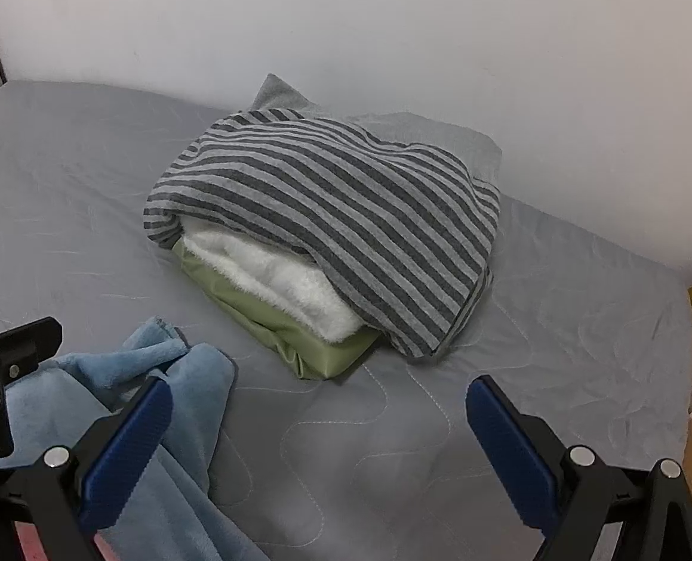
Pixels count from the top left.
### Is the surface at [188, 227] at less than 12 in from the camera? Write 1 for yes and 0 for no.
0

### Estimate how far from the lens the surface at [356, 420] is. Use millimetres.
488

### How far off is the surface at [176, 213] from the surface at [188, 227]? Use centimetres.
3.5

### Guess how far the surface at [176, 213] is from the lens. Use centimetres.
46.6

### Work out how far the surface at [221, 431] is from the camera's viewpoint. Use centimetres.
44.5

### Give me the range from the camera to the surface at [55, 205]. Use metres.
0.563

